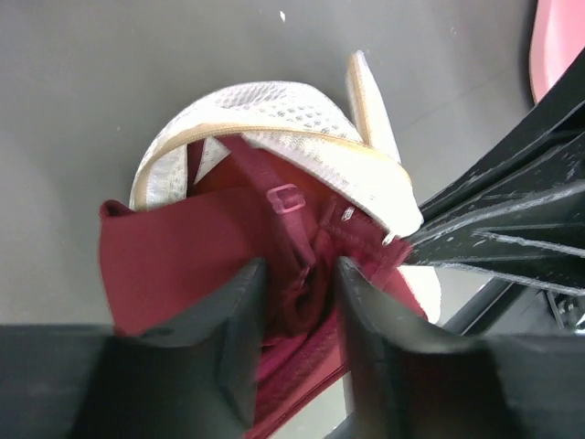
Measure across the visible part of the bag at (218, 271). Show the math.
True size ≈ 14.5 cm
Opposite edges: (111, 309), (415, 204)
Size in pixels = √((415 − 111)² + (309 − 204)²) = 322 px
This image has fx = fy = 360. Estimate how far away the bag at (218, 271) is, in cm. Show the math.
Depth = focal length × true size / size in pixels = 360 × 14.5 / 322 = 16.2 cm
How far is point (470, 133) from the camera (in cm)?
35.2
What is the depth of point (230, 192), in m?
0.164
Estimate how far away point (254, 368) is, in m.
0.120
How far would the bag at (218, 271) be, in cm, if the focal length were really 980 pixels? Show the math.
Depth = focal length × true size / size in pixels = 980 × 14.5 / 322 = 44.1 cm
